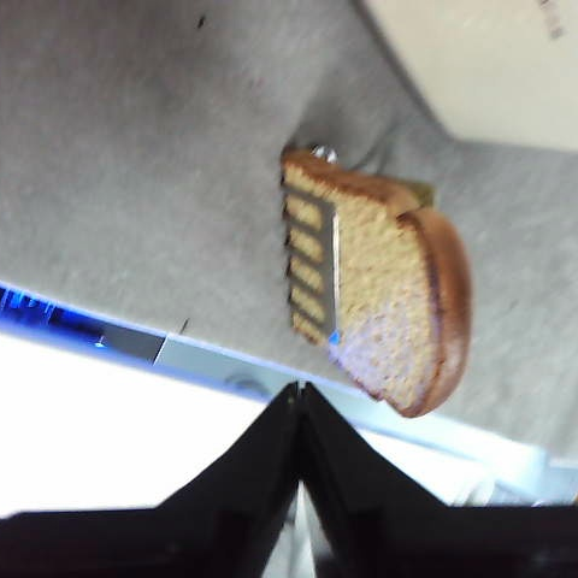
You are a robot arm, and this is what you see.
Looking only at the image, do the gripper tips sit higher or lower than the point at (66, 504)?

Higher.

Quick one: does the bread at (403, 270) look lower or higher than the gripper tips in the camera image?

Higher.

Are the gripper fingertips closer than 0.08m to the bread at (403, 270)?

Nope.

